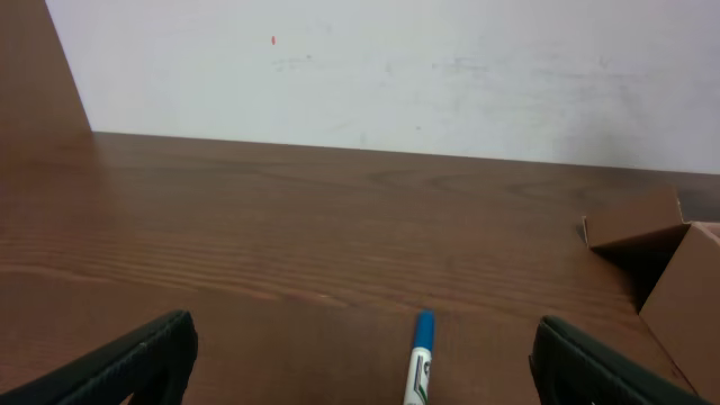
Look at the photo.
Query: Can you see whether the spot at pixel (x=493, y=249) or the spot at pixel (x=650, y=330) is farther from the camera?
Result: the spot at pixel (x=493, y=249)
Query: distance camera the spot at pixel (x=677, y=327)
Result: approx. 27.5 centimetres
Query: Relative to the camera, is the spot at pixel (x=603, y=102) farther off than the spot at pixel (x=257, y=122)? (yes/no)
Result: no
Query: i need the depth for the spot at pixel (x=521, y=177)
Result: approx. 55.8 centimetres
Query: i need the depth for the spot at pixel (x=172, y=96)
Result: approx. 62.8 centimetres
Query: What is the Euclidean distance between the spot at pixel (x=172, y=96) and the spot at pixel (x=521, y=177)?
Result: approx. 59.4 centimetres
